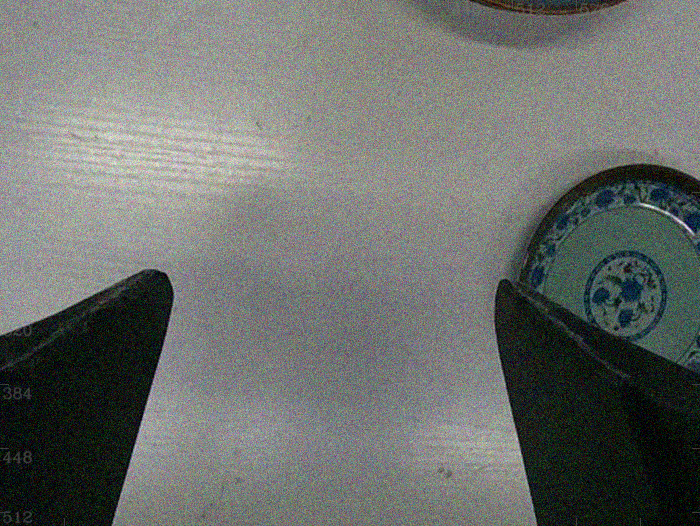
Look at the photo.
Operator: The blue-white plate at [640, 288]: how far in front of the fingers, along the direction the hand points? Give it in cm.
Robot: 11.2 cm
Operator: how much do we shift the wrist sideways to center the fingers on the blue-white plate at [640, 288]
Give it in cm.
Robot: 17.4 cm right
